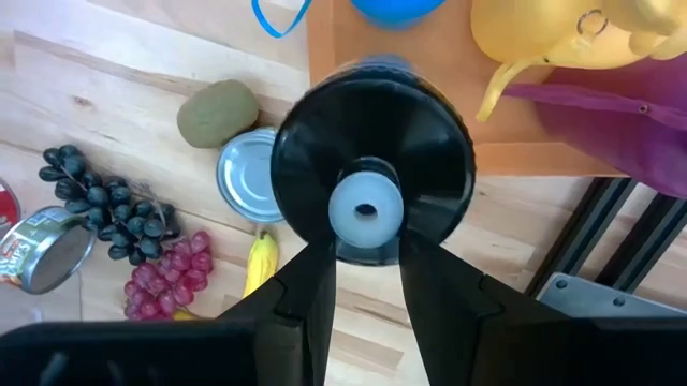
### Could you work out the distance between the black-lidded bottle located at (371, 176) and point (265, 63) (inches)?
Looks like 9.7 in.

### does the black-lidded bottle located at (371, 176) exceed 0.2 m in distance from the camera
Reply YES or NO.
NO

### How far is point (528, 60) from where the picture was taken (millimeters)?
Around 174 mm.

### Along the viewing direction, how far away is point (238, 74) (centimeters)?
Close to 31.1 cm.

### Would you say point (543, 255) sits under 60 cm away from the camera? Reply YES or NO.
YES

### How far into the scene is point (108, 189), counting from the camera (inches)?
Approximately 14.0 in.

